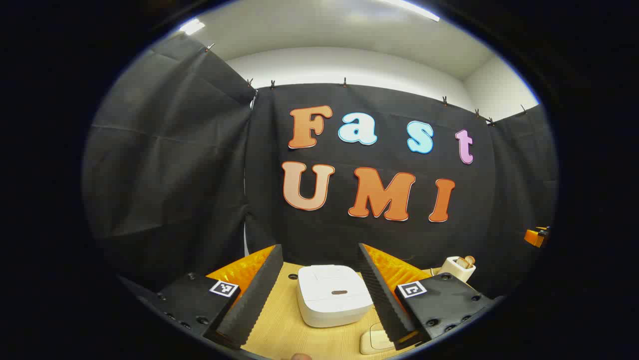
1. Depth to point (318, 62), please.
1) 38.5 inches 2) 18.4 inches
1)
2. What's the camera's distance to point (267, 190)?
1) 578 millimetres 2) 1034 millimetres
2)
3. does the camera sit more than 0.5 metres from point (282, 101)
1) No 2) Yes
2)
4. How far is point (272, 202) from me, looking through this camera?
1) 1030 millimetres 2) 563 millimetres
1)
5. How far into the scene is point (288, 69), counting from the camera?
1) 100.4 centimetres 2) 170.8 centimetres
1)
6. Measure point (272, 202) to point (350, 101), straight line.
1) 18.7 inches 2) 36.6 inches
2)
